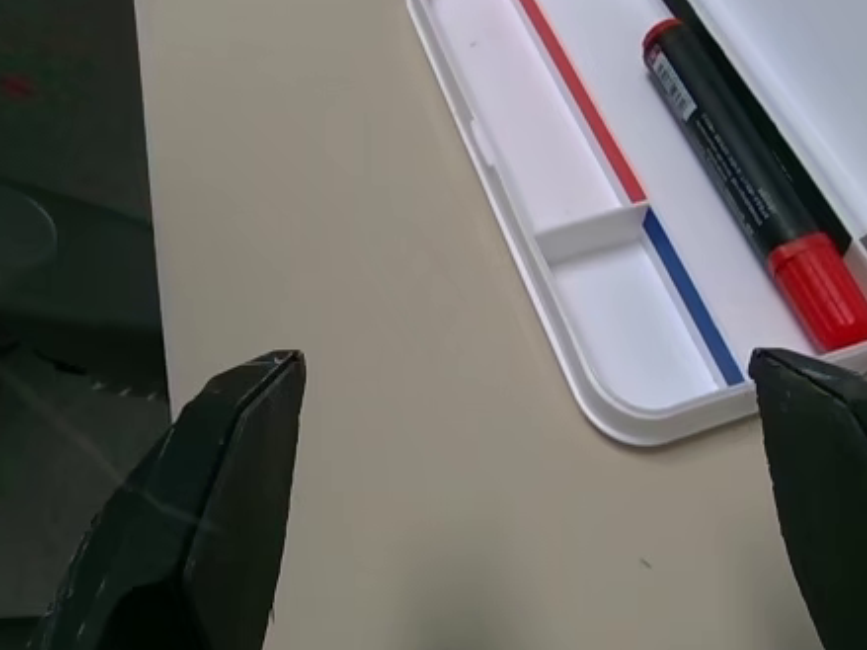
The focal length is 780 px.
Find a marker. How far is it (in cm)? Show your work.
Pixel: (802, 259)
Edge pixels: (727, 204), (780, 171)
Span in pixels = √((780 - 727)² + (204 - 171)²) = 62 px
Real span ≈ 1.7 cm
Distance = focal length × real span / span in pixels = 780 × 1.7 / 62 = 21.4 cm
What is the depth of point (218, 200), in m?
0.237
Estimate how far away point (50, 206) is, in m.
0.411
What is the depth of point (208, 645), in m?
0.080
